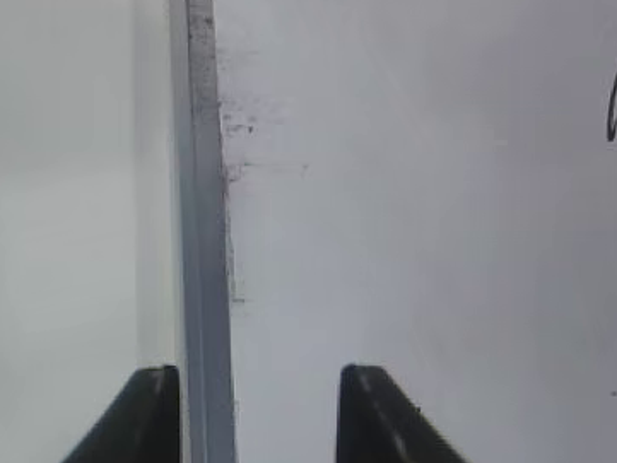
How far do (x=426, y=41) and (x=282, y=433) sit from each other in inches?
6.72

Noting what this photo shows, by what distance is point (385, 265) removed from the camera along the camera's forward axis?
32.4 cm

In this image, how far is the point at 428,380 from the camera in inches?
12.38

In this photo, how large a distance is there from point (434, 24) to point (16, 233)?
0.191 meters

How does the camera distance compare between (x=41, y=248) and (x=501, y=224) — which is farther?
(x=501, y=224)

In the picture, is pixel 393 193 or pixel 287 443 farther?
pixel 393 193

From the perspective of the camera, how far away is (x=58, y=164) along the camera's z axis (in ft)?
1.035

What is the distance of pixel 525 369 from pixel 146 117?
174 millimetres

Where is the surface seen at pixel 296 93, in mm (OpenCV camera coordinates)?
(-5, -56, 337)

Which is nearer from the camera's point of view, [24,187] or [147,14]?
[24,187]

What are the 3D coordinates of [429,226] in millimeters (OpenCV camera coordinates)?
(47, -2, 332)

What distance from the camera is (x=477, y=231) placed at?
0.335 m

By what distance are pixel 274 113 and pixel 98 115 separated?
0.228 ft

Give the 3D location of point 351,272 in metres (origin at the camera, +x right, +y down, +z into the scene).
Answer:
(0.016, 0.015, 0.320)

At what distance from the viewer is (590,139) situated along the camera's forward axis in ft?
1.169

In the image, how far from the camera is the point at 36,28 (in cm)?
33.0

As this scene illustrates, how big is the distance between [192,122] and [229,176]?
0.027 meters

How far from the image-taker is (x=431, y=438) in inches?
3.85

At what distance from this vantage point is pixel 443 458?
9.3 centimetres

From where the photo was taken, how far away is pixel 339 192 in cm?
32.8

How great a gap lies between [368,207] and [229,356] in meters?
0.079
